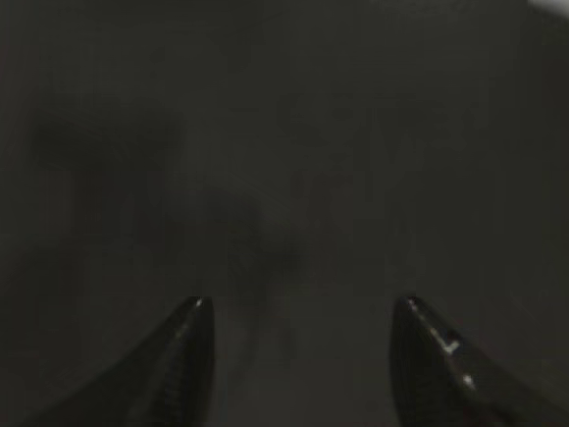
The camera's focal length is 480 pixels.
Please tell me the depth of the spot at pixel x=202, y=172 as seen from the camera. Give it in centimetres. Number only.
27.4
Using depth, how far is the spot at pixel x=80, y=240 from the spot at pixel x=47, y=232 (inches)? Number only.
0.7
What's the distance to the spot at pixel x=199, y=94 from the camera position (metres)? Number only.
0.283
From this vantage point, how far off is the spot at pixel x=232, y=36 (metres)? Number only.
0.291
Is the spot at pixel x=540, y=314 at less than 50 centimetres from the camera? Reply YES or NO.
YES
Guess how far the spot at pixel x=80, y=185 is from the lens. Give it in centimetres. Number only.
27.2
